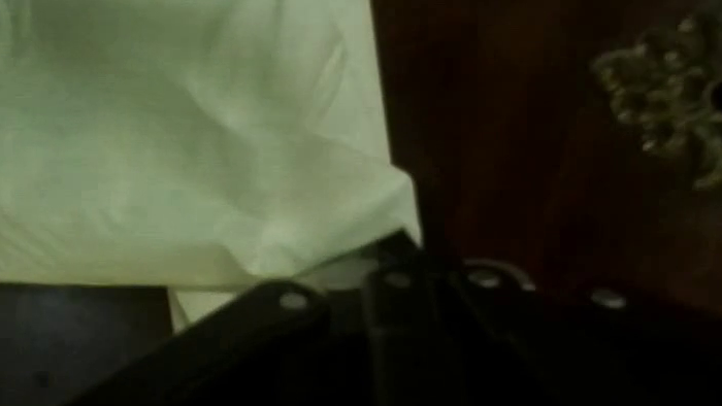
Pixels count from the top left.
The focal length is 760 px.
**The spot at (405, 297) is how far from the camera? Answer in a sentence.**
The estimated depth of the spot at (405, 297) from the camera is 12.5 cm.

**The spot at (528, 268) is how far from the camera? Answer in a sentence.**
The estimated depth of the spot at (528, 268) from the camera is 17.9 cm.

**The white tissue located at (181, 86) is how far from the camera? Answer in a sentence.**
The estimated depth of the white tissue located at (181, 86) from the camera is 16.5 cm.

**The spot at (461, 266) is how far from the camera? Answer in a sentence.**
The estimated depth of the spot at (461, 266) from the camera is 13.9 cm.

